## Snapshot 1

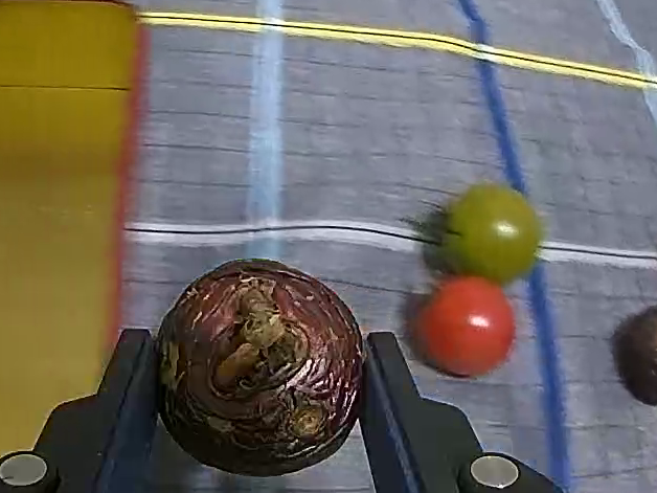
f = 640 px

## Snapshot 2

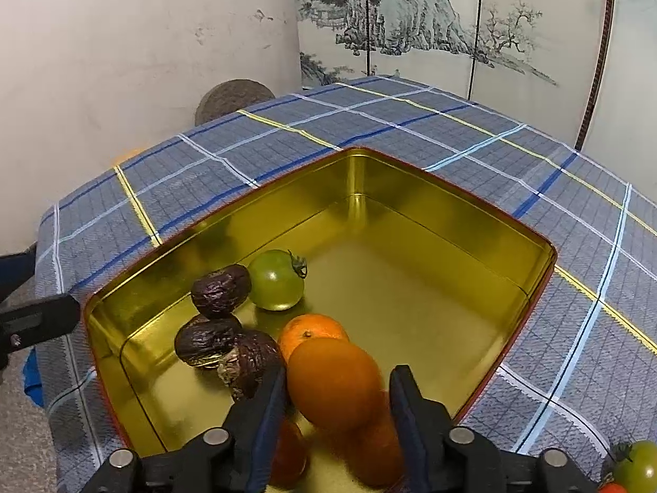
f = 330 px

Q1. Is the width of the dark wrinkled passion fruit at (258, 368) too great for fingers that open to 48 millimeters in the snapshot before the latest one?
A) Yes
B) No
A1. B)

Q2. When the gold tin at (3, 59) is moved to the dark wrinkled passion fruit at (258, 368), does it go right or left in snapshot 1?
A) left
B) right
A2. B)

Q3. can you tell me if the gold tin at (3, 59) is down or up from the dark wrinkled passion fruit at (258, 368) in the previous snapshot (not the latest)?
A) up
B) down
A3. A)

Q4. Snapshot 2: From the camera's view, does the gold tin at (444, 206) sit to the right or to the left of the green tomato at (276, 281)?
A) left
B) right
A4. B)

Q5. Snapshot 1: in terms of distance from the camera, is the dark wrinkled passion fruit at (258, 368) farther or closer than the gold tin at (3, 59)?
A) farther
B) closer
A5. B)

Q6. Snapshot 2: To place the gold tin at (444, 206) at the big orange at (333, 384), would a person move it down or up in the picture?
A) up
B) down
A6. B)

